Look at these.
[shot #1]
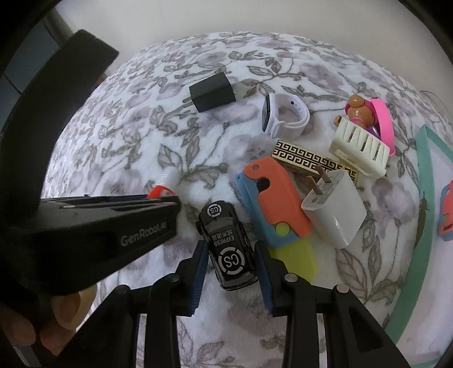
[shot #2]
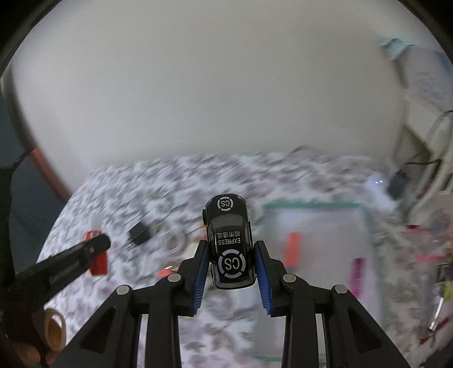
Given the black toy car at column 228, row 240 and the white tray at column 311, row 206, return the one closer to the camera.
black toy car
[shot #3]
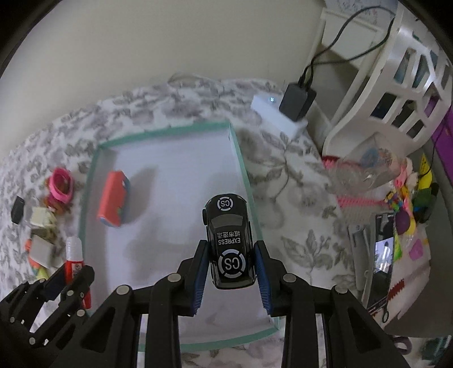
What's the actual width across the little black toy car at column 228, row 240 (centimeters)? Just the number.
2.9
